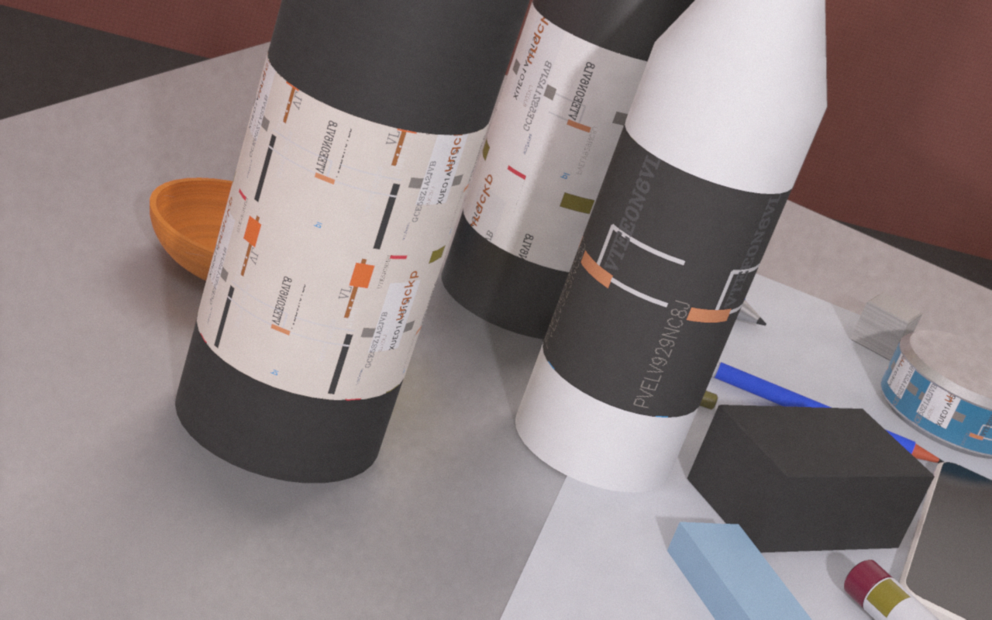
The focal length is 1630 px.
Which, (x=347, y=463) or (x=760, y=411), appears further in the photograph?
(x=760, y=411)

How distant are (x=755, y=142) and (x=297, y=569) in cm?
24.5

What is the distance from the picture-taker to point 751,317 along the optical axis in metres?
0.93

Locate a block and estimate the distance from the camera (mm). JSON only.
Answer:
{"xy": [885, 325], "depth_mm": 954}

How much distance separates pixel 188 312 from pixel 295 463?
0.13 metres

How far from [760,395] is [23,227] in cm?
38.1

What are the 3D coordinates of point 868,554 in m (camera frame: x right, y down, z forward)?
(0.170, 0.111, 0.742)

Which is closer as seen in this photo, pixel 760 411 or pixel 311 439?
pixel 311 439

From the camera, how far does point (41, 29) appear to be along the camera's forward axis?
3612 mm

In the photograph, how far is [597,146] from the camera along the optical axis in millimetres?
790

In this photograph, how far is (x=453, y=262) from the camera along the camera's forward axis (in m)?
0.85

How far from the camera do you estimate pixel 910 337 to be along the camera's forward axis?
2.959 ft

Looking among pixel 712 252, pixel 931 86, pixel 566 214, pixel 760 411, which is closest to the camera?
pixel 712 252

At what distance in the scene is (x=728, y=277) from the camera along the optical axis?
681 millimetres

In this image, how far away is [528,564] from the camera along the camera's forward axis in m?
0.65

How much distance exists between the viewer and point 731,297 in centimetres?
69.0

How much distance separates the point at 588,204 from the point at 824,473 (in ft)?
0.61

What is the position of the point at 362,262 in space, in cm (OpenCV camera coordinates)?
(-5.0, -1.8, 60.7)
